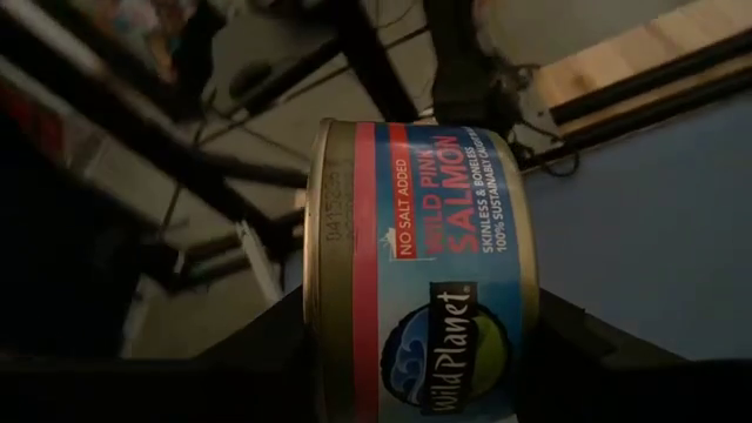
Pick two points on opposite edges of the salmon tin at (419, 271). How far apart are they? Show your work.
Actual size ≈ 4.6 cm
Opposite edges: (304, 271), (536, 271)
Size in the image = 536 − 304 = 232 px
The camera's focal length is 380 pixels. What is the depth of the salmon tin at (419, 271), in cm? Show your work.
Distance from the camera = focal length × actual size / size in the image = 380 × 4.6 / 232 = 7.5 cm
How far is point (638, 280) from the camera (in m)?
0.387
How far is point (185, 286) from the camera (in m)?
0.712
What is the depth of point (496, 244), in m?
0.077
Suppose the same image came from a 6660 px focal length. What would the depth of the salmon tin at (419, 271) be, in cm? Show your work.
Distance from the camera = focal length × actual size / size in the image = 6660 × 4.6 / 232 = 132.1 cm
